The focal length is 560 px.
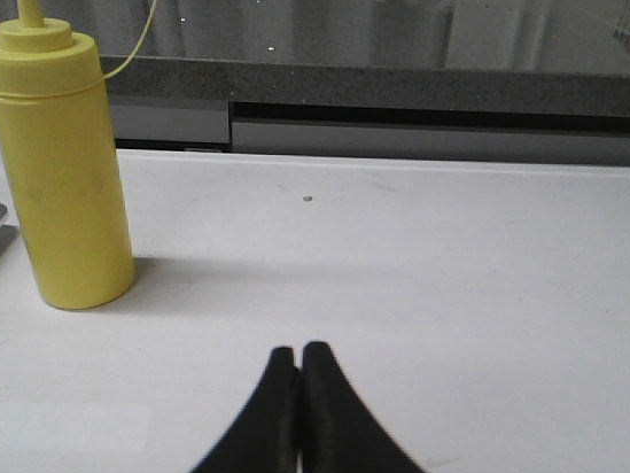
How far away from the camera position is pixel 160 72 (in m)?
0.533

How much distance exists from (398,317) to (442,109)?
25.2cm

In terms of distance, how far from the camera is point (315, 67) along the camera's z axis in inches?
20.69

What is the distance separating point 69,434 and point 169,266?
0.486 feet

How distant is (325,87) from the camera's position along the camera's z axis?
0.536 m

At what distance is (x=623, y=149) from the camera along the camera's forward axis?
23.00 inches

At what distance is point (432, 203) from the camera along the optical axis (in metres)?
0.506

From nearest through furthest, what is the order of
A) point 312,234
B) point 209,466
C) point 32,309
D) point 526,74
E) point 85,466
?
point 209,466
point 85,466
point 32,309
point 312,234
point 526,74

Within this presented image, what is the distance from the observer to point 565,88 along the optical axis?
533mm

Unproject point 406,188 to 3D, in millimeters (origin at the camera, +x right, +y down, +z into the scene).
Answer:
(86, -45, 530)

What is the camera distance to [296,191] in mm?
519

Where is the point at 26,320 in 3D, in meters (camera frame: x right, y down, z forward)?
(-0.181, 0.053, 0.354)

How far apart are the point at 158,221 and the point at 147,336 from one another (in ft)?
0.469

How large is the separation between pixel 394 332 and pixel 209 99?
0.307m

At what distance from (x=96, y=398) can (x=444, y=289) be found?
23.6 centimetres

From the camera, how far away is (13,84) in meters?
0.281

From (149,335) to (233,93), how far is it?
0.278 m

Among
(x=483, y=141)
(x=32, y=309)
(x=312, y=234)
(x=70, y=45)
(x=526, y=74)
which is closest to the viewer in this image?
(x=70, y=45)

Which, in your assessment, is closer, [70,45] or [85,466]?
[85,466]

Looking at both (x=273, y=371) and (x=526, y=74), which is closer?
(x=273, y=371)

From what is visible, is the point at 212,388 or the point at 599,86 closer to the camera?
the point at 212,388

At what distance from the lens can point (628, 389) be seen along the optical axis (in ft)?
1.078

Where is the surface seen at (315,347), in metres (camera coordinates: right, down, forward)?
(0.000, 0.022, 0.112)
